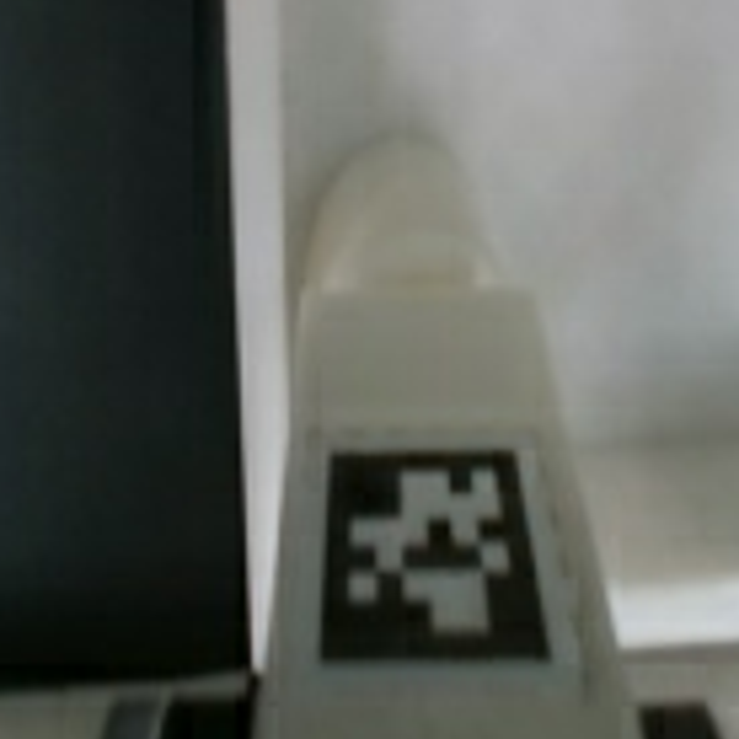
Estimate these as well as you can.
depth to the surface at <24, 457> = 153 millimeters
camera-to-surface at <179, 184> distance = 142 millimeters
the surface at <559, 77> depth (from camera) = 140 millimeters
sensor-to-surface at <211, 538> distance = 160 millimeters
